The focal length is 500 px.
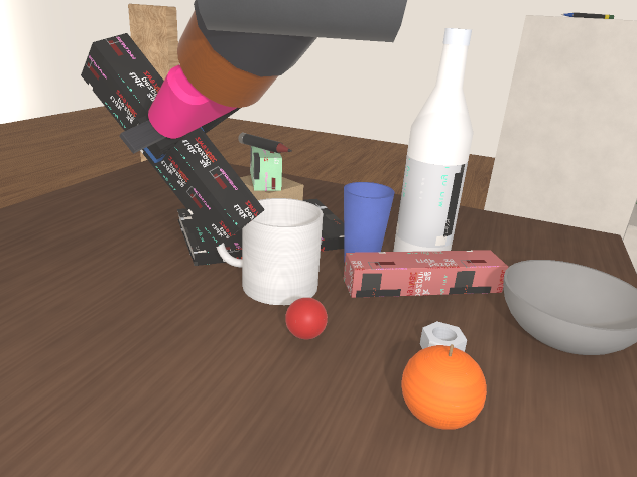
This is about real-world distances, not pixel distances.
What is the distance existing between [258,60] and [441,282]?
0.394 meters

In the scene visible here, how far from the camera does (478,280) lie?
0.613m

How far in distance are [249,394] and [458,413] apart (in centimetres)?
17.5

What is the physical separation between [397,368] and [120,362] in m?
0.260

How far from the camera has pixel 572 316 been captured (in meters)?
0.575

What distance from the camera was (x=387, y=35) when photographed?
0.879 ft

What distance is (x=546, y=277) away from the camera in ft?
1.952

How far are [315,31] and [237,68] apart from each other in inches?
2.48

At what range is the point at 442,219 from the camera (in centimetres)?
62.8

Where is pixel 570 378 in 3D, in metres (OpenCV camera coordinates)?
(0.244, 0.136, 0.480)

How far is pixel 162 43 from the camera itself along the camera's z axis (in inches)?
83.07

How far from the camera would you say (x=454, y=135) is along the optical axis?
58.3 centimetres

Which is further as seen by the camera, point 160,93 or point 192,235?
point 192,235

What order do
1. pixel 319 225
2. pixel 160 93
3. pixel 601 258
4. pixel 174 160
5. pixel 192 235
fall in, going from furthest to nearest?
pixel 601 258
pixel 192 235
pixel 319 225
pixel 174 160
pixel 160 93

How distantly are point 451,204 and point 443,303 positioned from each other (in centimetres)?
12.5

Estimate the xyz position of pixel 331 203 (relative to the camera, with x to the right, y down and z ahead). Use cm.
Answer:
(2.3, -6.2, 88.5)

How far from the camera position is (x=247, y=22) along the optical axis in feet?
0.857

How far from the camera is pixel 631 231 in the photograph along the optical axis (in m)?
1.525

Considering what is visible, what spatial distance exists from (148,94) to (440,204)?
36.7 centimetres

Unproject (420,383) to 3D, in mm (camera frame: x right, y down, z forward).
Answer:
(80, 114, 389)

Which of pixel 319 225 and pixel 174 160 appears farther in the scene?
pixel 319 225

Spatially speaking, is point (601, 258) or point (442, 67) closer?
point (442, 67)

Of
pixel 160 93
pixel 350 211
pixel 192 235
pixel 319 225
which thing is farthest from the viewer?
pixel 192 235
